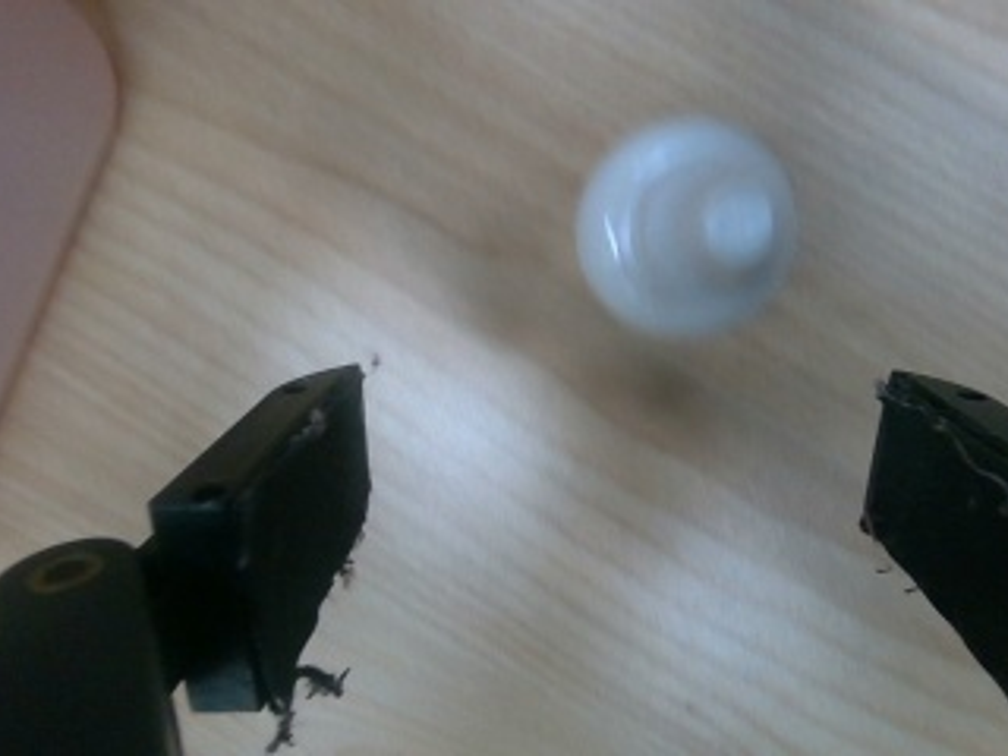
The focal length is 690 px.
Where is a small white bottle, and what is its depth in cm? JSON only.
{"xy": [688, 218], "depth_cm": 14.3}
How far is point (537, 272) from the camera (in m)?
0.147
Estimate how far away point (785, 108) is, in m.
0.137
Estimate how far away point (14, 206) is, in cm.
13.2
